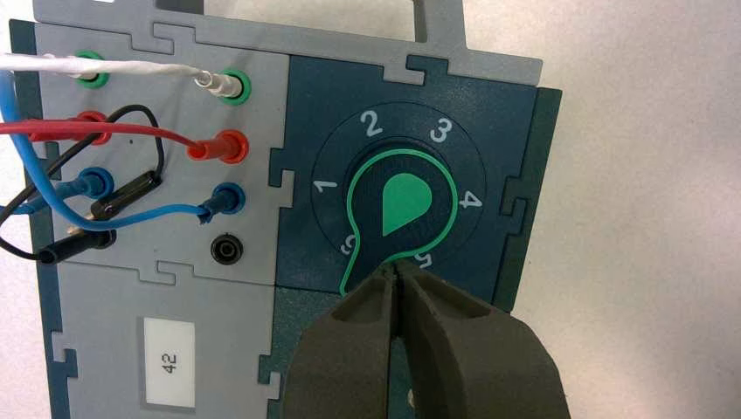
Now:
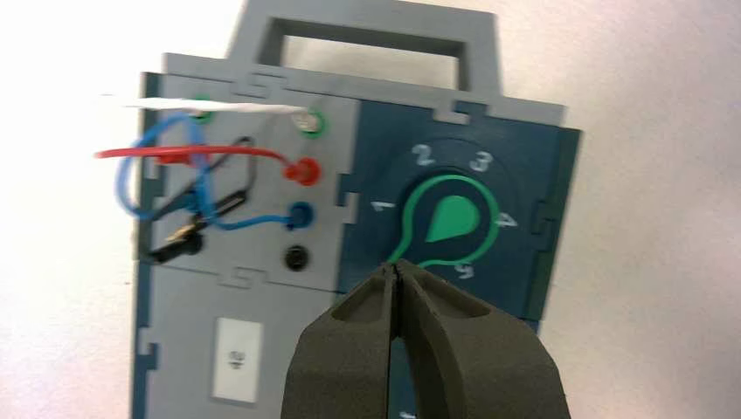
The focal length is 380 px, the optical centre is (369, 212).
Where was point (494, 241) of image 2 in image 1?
[456, 224]
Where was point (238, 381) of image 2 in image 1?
[174, 385]
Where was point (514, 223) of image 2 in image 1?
[480, 203]
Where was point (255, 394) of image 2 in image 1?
[194, 399]
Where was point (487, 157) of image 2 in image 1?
[448, 125]
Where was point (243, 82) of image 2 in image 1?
[141, 33]
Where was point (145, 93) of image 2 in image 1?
[14, 49]
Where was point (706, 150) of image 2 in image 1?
[699, 111]
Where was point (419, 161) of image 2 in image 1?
[367, 130]
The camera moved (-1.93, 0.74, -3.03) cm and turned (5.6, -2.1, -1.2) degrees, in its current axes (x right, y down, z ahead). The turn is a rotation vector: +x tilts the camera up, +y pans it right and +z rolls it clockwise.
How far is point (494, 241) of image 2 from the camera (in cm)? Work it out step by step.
In image 1: (456, 224)
Lens distortion: small
Without the rotation = (456, 224) rotated by (-5.6, 2.1, 1.2) degrees = (471, 264)
Shift in x = 471 − 494 = -23 px
Pixels from centre = 471 − 369 = 102 px
Depth = (focal length × move right − pixels from centre × move ahead) ÷ shift = (380 × (-1.93) − 102 × (-3.03)) ÷ (-23) = (-733.4 − (-309.06)) ÷ (-23) = -424.34 ÷ (-23) = 18.4 cm
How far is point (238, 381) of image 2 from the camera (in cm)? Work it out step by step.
In image 1: (174, 385)
Lens distortion: small
Without the rotation = (174, 385) rotated by (-5.6, 2.1, 1.2) degrees = (178, 424)
Shift in x = 178 − 238 = -60 px
Pixels from centre = 178 − 369 = -191 px
Depth = (focal length × move right − pixels from centre × move ahead) ÷ shift = (380 × (-1.93) − (-191) × (-3.03)) ÷ (-60) = (-733.4 − 578.73) ÷ (-60) = -1312.13 ÷ (-60) = 21.9 cm
